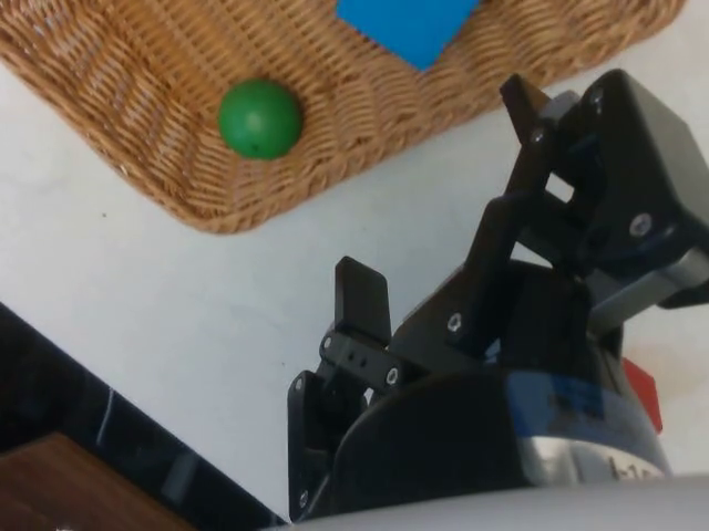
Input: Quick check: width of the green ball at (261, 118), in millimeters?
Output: 45 millimeters.
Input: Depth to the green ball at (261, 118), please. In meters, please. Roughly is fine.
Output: 0.35 meters.
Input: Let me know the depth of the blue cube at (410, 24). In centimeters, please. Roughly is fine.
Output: 29 centimeters.
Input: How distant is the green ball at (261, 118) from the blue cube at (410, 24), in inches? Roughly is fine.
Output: 4 inches.
